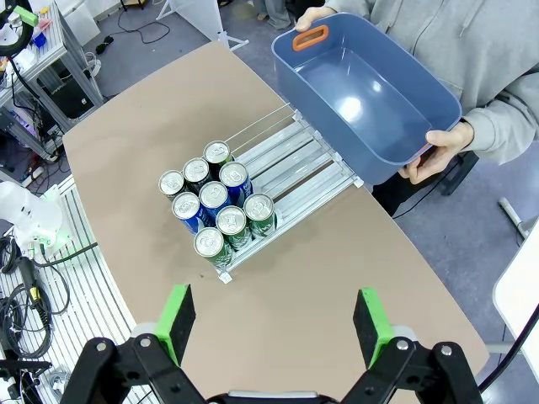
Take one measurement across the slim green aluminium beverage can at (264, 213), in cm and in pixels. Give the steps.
True size ≈ 4.4 cm
Endpoints: (248, 217), (274, 212)
Apparent size = √((274 − 248)² + (217 − 212)²) = 26 px
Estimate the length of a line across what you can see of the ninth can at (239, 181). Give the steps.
True size ≈ 4.2 cm
Endpoints: (227, 188), (248, 177)
Apparent size = √((248 − 227)² + (188 − 177)²) = 24 px
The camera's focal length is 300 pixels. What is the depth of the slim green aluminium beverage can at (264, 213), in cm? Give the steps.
Depth = focal length × true size / apparent size = 300 × 4.4 / 26 = 50.8 cm
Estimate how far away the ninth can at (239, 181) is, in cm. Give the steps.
Depth = focal length × true size / apparent size = 300 × 4.2 / 24 = 52.5 cm
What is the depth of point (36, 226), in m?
0.715
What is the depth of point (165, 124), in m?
0.764
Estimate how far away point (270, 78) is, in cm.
189.0
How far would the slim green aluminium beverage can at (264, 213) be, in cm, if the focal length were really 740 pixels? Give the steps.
Depth = focal length × true size / apparent size = 740 × 4.4 / 26 = 125.2 cm
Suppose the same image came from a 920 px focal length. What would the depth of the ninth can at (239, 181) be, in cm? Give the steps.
Depth = focal length × true size / apparent size = 920 × 4.2 / 24 = 161.0 cm
